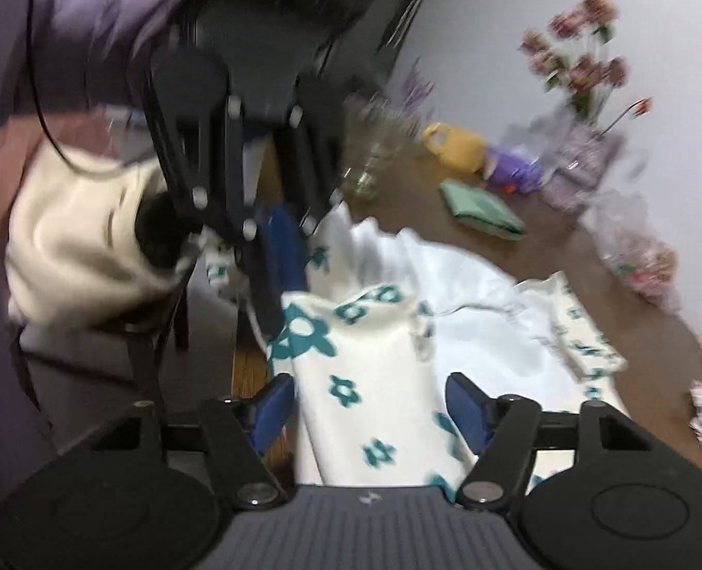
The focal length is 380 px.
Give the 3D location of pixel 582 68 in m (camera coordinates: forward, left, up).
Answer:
(0.702, -0.550, 0.535)

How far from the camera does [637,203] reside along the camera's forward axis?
55.4cm

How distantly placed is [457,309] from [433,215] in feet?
0.756

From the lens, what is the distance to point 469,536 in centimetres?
4.4

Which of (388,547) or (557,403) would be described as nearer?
(388,547)

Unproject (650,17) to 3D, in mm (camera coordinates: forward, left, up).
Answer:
(601, -781, 733)

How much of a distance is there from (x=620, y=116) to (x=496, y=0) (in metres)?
1.219

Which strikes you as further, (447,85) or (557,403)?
(447,85)

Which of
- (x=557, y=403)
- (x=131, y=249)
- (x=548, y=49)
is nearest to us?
(x=557, y=403)

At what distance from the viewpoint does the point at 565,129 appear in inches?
34.45

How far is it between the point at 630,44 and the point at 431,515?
1204 millimetres

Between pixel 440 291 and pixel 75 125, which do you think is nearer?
pixel 440 291

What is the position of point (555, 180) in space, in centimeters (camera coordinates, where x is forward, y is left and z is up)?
(86.1, -51.9, 27.3)

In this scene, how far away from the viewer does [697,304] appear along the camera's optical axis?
0.538m

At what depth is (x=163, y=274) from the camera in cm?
61.4

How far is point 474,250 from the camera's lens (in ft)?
1.431

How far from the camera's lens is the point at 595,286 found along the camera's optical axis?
0.502 metres

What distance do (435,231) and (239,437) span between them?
398 millimetres

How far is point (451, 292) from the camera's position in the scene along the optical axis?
301mm

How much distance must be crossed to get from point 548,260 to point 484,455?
1.691ft

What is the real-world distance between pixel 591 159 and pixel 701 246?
0.370 meters

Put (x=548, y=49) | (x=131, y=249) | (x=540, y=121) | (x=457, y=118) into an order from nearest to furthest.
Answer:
1. (x=131, y=249)
2. (x=548, y=49)
3. (x=540, y=121)
4. (x=457, y=118)

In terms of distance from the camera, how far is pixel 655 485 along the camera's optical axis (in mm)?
45
